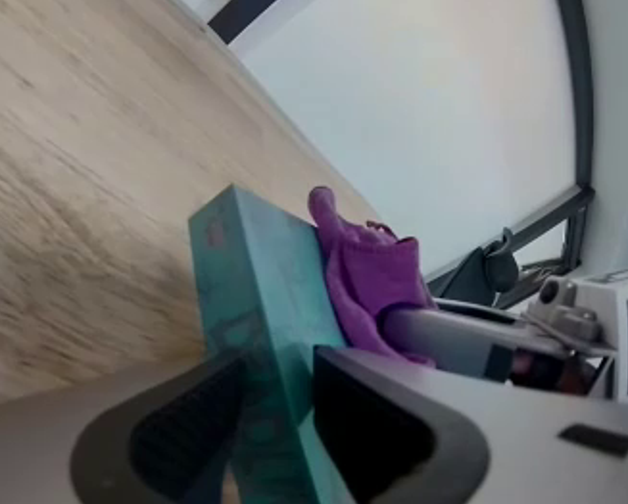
I'm wondering how far point (229, 199) is from point (423, 247). (in millimeters)
=> Approximately 1473 millimeters.
Range to point (66, 341)? (in millimeters)
=> Approximately 70 millimeters.
Which is more close to camera, point (434, 314) or point (423, 247)?
=> Point (434, 314).
camera distance: point (434, 185) less than point (310, 127)?
=> No.
How far back from the lens is point (229, 199)? (in millimeters)
=> Approximately 121 millimeters.
Find the depth of point (448, 20). (in millimeters)
=> Approximately 687 millimeters.
